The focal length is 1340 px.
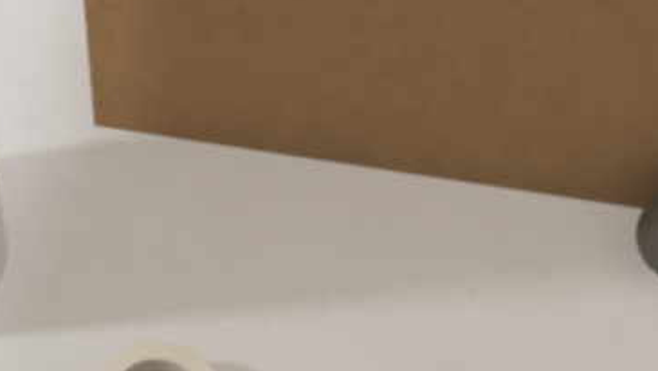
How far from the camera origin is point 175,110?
1.875 ft

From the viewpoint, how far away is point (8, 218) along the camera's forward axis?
55.1 centimetres

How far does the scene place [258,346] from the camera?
523mm

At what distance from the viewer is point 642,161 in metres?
0.559

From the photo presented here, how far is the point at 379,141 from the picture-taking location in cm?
57.0

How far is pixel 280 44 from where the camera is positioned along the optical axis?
533 millimetres
